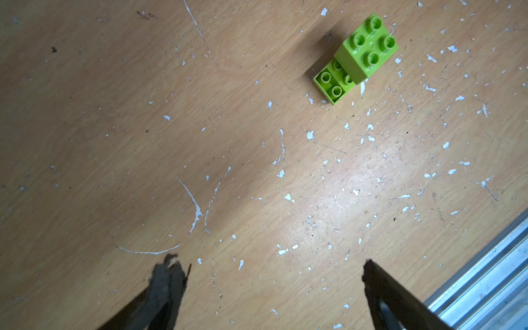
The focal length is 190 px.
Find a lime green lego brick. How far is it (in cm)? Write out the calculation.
Pixel: (369, 47)
Edge pixels: (352, 34), (381, 65)
Apparent size = sqrt((381 - 352)^2 + (65 - 34)^2) = 42 px
Physical size ≈ 3.1 cm
Distance = focal length * physical size / apparent size = 190 * 3.1 / 42 = 14.0 cm
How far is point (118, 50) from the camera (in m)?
0.184
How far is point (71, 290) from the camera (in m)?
0.203
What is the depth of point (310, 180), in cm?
20.4
